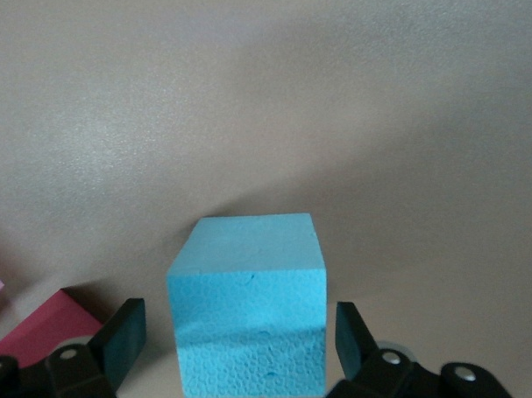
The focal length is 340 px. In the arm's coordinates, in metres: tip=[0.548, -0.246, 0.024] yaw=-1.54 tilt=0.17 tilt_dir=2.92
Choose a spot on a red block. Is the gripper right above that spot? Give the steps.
Red block: at (39, 328)
Spot straight below the gripper: (240, 319)
Offset right in the image ≈ -0.105 m
Offset up in the image ≈ -0.008 m
Image right, in the arm's axes = (cos(yaw), sin(yaw)) = (cos(-1.54), sin(-1.54)) = (0.031, -1.000)
Image up, in the arm's axes = (-sin(yaw), cos(yaw)) = (1.000, 0.031)
Move = offset right × image right + offset up × image up = -0.105 × (0.031, -1.000) + (-0.008) × (1.000, 0.031) = (-0.011, 0.105) m
Target = tip + move = (0.548, -0.246) + (-0.011, 0.105) = (0.537, -0.141) m
Length of the move = √((-0.011)² + 0.105²) = 0.106 m
Lined up (within 0.02 m)? 0.106 ≥ 0.02, so no
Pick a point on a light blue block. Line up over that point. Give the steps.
Light blue block: at (246, 302)
Spot straight below the gripper: (240, 319)
Offset right in the image ≈ 0.007 m
Offset up in the image ≈ 0.030 m
Image right, in the arm's axes = (cos(yaw), sin(yaw)) = (cos(-1.54), sin(-1.54)) = (0.031, -1.000)
Image up, in the arm's axes = (-sin(yaw), cos(yaw)) = (1.000, 0.031)
Move = offset right × image right + offset up × image up = 0.007 × (0.031, -1.000) + 0.030 × (1.000, 0.031) = (0.030, -0.006) m
Target = tip + move = (0.548, -0.246) + (0.030, -0.006) = (0.578, -0.252) m
Length of the move = √(0.030² + (-0.006)²) = 0.031 m
Lined up before the move (within 0.02 m)? 0.031 ≥ 0.02, so no
